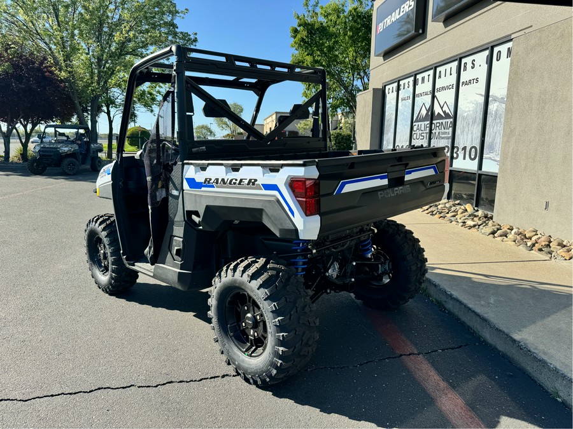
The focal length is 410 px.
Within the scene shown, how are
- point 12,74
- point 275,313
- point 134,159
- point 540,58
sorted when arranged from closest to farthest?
point 275,313, point 134,159, point 540,58, point 12,74

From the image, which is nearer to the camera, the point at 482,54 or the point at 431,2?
the point at 482,54

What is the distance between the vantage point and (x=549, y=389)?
114 inches

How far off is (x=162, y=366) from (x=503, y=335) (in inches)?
107

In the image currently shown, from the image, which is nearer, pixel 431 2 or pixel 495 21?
pixel 495 21

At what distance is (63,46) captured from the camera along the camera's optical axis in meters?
23.2

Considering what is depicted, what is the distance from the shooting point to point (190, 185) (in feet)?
10.3

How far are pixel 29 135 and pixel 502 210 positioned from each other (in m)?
25.0

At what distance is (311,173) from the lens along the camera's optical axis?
95.2 inches

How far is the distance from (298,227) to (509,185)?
19.3 feet

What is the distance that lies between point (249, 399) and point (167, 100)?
233 cm

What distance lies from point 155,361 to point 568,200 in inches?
230

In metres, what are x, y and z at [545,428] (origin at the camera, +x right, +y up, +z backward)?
(1.56, -1.29, -2.49)

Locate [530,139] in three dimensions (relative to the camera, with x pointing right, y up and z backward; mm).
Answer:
(3842, 1182, -6523)

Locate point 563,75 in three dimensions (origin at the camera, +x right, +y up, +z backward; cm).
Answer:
(397, 200, -595)

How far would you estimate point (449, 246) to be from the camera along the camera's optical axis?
6082mm

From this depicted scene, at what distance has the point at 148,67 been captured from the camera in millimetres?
3629

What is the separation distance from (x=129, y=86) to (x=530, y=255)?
5396 millimetres

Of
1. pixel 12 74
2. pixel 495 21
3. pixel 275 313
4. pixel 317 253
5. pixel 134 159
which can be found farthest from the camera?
pixel 12 74

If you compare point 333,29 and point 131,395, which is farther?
point 333,29

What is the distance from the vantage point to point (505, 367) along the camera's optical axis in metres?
3.17

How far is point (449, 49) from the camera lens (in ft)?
30.3

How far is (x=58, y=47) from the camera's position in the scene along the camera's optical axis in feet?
76.2
